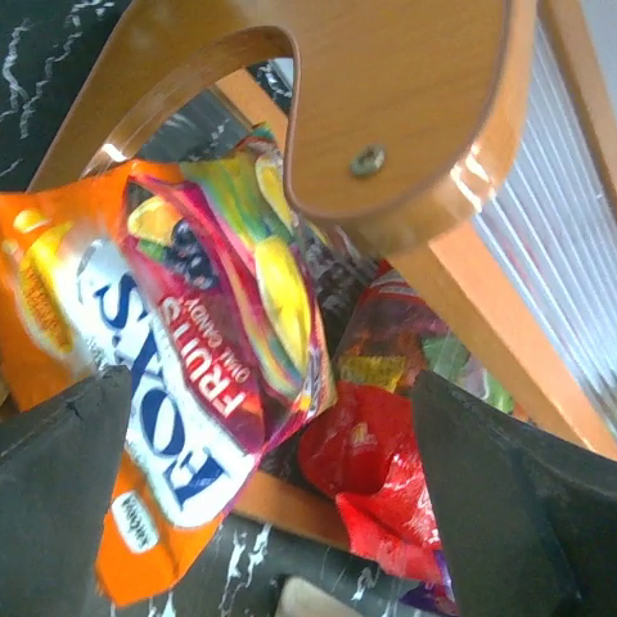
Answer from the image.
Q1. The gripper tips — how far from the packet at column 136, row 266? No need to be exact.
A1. I'd put it at 5 cm.

